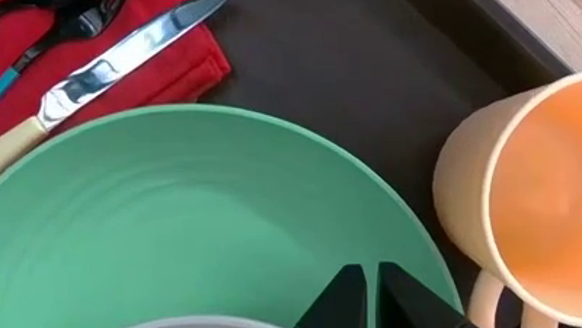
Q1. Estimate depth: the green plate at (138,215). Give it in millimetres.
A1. It's 246 millimetres away.

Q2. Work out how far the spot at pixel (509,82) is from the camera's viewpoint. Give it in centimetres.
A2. About 23.7 centimetres.

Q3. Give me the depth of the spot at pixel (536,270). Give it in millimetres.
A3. 219 millimetres, roughly.

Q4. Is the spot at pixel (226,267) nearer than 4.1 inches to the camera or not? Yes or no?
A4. no

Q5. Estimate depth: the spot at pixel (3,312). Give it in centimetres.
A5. It's 24.1 centimetres away.

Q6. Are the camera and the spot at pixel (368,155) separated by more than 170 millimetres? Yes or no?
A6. yes

